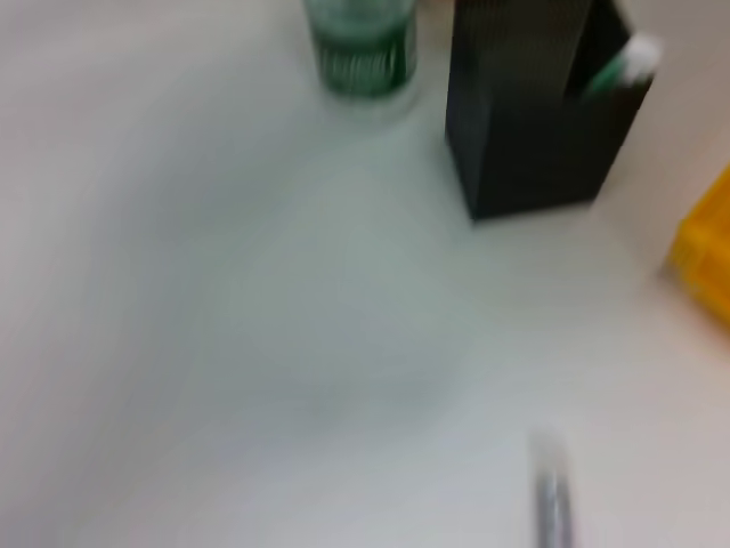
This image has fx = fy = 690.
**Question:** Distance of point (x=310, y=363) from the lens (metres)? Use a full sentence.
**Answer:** Point (x=310, y=363) appears at a camera distance of 0.362 metres.

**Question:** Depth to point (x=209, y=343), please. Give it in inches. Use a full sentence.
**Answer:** The estimated depth of point (x=209, y=343) from the camera is 14.6 inches.

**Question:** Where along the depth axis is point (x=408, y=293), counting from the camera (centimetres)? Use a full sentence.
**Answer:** Point (x=408, y=293) appears at a camera distance of 37.6 centimetres.

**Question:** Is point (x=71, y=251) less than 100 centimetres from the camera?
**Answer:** yes

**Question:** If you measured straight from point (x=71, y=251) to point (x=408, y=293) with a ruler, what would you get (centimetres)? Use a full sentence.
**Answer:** The estimated distance from point (x=408, y=293) to point (x=71, y=251) is 19.5 centimetres.

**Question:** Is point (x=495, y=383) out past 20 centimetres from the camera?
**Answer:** yes

